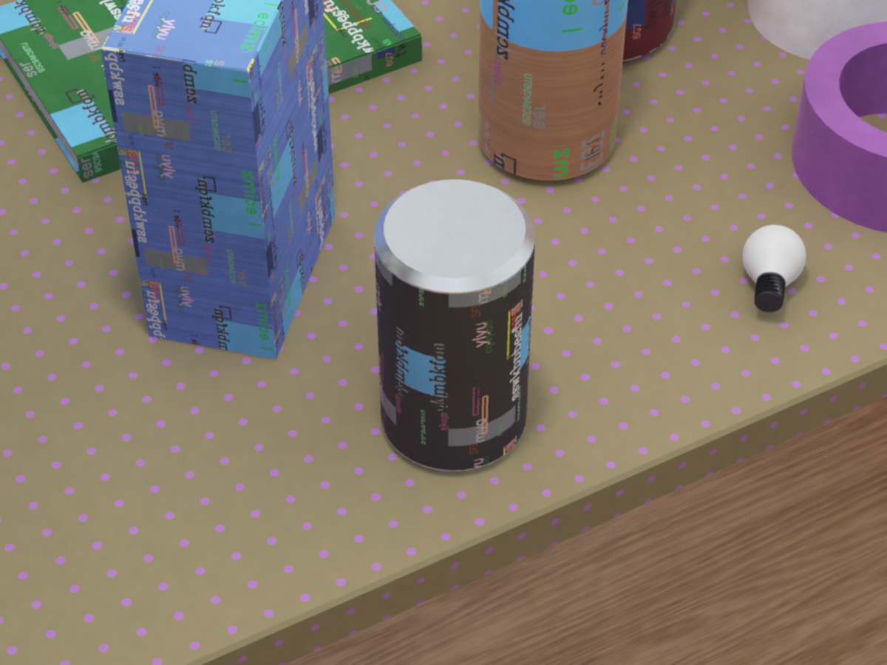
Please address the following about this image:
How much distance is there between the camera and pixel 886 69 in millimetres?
987

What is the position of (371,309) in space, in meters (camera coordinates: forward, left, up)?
(0.912, 0.035, 0.011)

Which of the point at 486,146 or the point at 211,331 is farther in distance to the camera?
the point at 486,146

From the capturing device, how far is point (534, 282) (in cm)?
92.4

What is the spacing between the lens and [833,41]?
97.5 cm

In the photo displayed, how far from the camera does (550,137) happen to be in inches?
37.16

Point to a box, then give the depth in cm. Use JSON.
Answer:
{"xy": [223, 162], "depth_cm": 80.3}

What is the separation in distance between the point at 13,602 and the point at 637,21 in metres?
0.453

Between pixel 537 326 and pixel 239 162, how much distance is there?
0.180 meters

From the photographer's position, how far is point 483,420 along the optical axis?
818 mm

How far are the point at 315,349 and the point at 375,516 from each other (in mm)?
103

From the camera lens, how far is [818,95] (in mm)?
946

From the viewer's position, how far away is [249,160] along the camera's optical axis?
2.620ft

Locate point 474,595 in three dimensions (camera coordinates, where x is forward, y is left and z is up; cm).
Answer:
(165.0, -2.7, -22.8)

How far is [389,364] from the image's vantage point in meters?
0.810

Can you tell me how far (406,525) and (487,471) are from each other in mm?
47

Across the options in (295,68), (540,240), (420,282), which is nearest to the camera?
(420,282)

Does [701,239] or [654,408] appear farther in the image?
[701,239]
